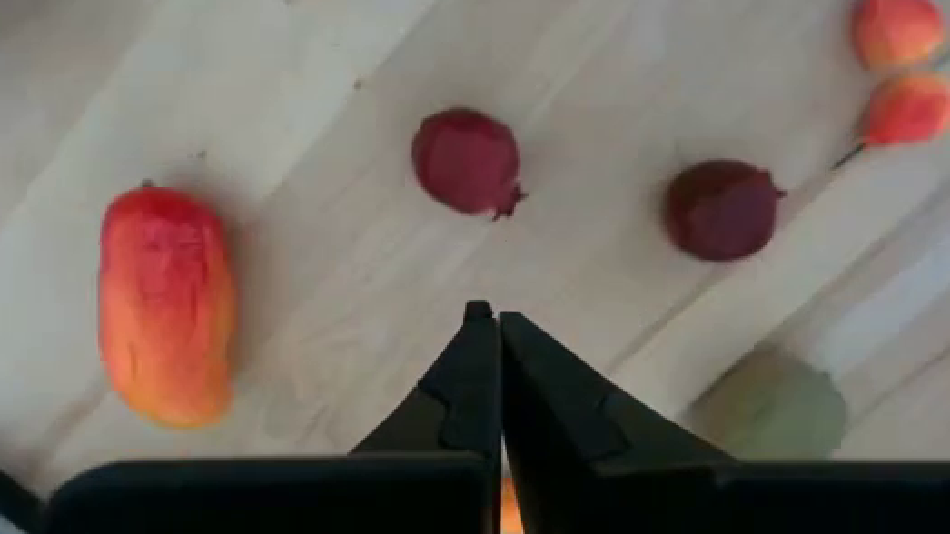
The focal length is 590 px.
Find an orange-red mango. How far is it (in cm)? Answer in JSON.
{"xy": [166, 300], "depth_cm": 25.9}
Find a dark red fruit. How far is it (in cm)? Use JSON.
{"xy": [469, 160], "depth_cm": 24.4}
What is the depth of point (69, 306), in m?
0.32
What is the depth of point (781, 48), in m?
0.26
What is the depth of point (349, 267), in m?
0.30
